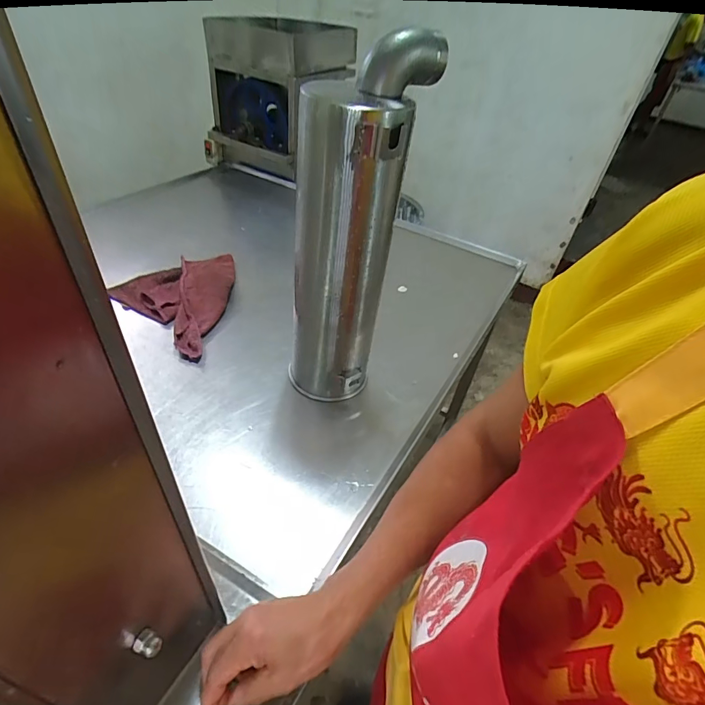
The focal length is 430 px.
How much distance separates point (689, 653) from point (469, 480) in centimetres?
27.4

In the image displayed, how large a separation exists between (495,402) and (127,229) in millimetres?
1228

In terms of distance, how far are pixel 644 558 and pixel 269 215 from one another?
4.394ft

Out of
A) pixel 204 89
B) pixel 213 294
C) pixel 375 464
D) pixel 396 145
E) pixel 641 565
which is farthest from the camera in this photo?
pixel 204 89

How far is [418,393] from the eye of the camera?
77.7 centimetres

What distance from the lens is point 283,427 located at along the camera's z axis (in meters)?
0.704

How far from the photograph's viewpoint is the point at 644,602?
17.7cm

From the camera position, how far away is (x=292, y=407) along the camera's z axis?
2.420 feet

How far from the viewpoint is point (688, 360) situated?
17.2cm

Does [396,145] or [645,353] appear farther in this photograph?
[396,145]

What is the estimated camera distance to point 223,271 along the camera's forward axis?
98.3 centimetres

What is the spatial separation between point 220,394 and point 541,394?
596 mm

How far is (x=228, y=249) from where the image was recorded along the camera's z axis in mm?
1340

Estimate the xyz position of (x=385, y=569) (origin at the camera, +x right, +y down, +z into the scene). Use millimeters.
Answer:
(32, 208, 407)

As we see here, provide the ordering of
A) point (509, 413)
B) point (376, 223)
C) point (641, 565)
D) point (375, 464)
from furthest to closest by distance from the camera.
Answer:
point (375, 464) > point (376, 223) > point (509, 413) > point (641, 565)

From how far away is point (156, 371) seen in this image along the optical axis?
0.756 meters

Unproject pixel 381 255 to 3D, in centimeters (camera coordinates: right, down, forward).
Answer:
(4.0, -13.4, 58.9)

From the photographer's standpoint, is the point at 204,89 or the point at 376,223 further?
the point at 204,89

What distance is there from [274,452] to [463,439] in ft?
1.132

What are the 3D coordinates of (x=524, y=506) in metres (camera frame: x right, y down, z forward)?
(0.102, 0.091, 0.252)

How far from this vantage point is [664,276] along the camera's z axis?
0.210m

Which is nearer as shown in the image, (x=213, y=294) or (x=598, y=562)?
(x=598, y=562)

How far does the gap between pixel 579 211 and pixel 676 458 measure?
243.9cm
